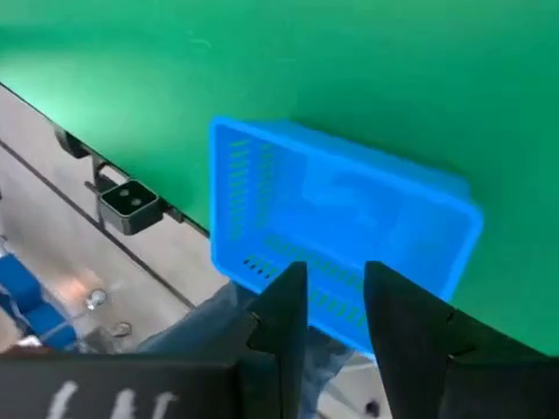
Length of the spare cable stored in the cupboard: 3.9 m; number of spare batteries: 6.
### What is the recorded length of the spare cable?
3.9 m

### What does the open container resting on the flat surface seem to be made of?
It seems to be made of plastic.

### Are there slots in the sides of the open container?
Yes, the container has rows of slots in its sides.

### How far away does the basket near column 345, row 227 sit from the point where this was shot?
~27 cm

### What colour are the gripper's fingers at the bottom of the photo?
Black

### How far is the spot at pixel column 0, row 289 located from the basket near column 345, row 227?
~367 cm

